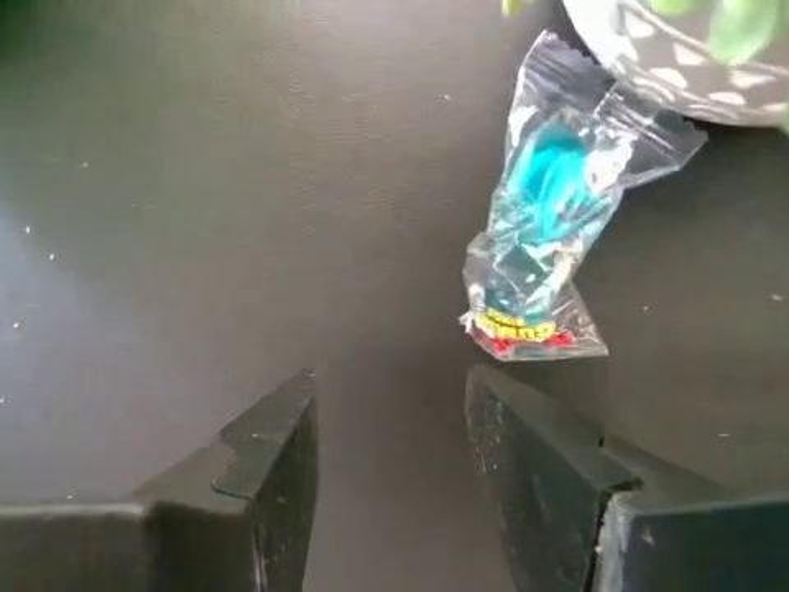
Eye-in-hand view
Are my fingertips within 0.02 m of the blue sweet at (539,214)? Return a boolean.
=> False
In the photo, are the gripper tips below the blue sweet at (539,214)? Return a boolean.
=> True
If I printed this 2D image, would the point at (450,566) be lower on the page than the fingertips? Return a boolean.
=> True
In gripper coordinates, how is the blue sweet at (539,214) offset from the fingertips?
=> 0.027 m right; 0.034 m up; 0.009 m forward
